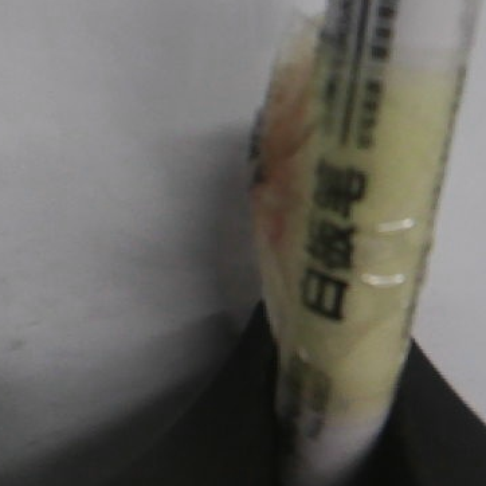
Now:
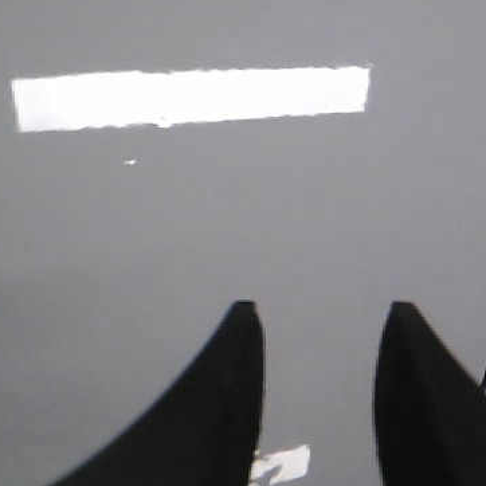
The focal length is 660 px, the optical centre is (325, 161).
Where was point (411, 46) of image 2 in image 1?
out of view
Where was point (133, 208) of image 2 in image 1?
out of view
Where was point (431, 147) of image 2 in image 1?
out of view
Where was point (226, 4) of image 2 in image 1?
out of view
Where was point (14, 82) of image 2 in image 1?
out of view
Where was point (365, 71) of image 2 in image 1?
out of view
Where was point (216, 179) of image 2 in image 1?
out of view
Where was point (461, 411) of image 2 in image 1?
on the gripper
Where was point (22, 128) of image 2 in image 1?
out of view
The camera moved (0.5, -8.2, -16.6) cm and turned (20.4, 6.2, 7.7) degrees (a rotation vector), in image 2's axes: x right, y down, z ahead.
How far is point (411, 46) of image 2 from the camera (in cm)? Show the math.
Match in image 1: out of view, so can't triangulate
Depth by eye ≈ 37.2 cm
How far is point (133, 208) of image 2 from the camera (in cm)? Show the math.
Match in image 1: out of view, so can't triangulate
Depth by eye ≈ 28.9 cm
